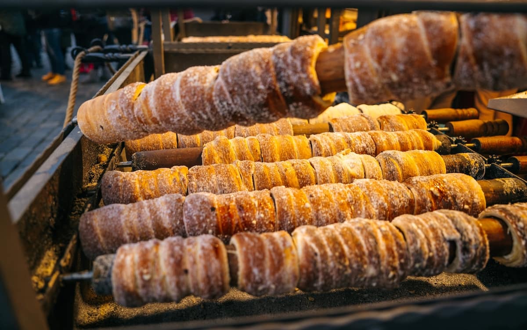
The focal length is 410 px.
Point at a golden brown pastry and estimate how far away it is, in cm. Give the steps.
Pixel: (212, 94)
Edges: (79, 124), (315, 73)
Span in pixels = sqrt((315 - 79)^2 + (124 - 73)^2) = 241 px
Real span: about 24.4 cm
Distance from the camera = focal length * real span / span in pixels = 410 * 24.4 / 241 = 41.5 cm
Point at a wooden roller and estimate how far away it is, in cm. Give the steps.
Pixel: (165, 158)
Edges: (117, 166), (200, 155)
Span in pixels = sqrt((200 - 117)^2 + (166 - 155)^2) = 84 px
Real span: about 12.1 cm
Distance from the camera = focal length * real span / span in pixels = 410 * 12.1 / 84 = 59.1 cm
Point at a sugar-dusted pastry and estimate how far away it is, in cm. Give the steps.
Pixel: (169, 269)
Edges: (111, 278), (227, 262)
Span in pixels = sqrt((227 - 111)^2 + (278 - 262)^2) = 117 px
Real span: about 11.2 cm
Distance from the camera = focal length * real span / span in pixels = 410 * 11.2 / 117 = 39.2 cm
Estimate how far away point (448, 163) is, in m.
0.577
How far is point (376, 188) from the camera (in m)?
0.491
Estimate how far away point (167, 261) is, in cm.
39.2
